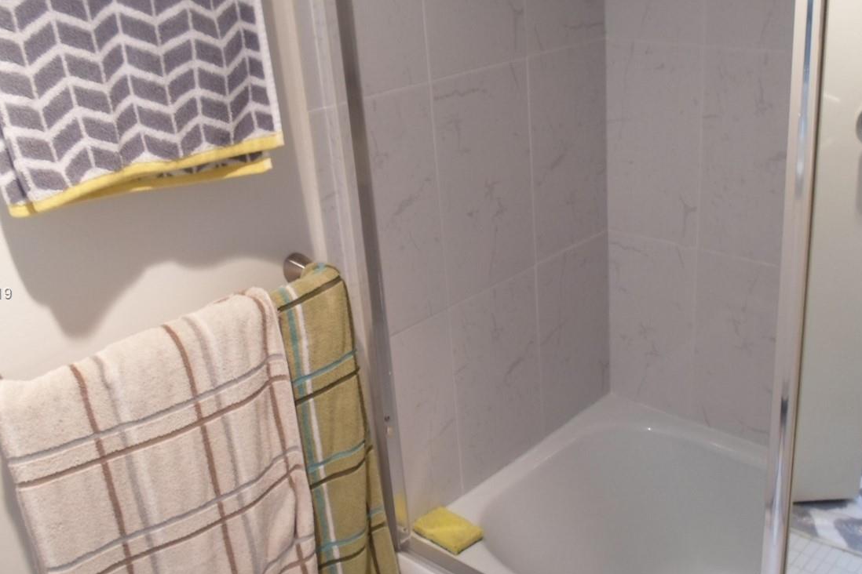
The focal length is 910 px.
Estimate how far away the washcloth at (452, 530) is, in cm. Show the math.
Opposite edges: (421, 516), (474, 545)
True size ~ 11.2 cm
Apparent size = sqrt((474 - 421)**2 + (545 - 516)**2) = 60 px
Depth = focal length * true size / apparent size = 910 * 11.2 / 60 = 169.9 cm
